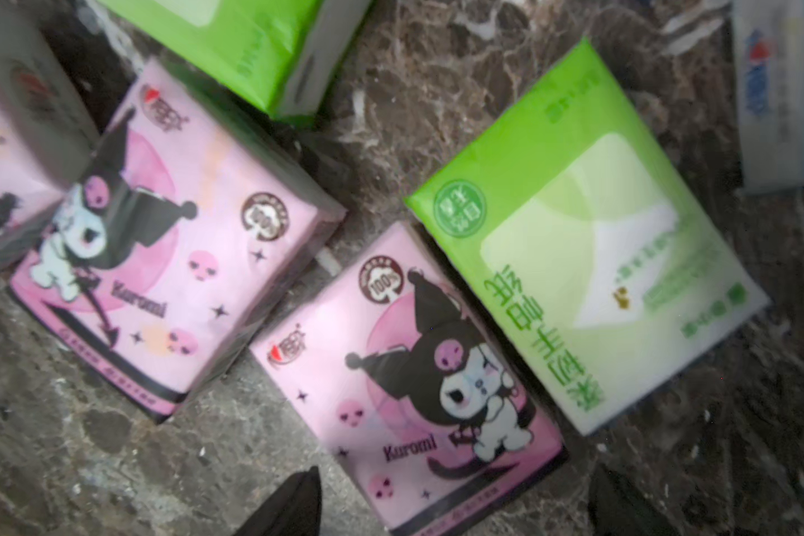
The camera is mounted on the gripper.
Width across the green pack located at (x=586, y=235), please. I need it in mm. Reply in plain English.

The green pack located at (x=586, y=235) is roughly 51 millimetres across.

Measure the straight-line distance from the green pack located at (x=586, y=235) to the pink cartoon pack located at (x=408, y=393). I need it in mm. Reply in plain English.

A straight line from the green pack located at (x=586, y=235) to the pink cartoon pack located at (x=408, y=393) would be 56 millimetres long.

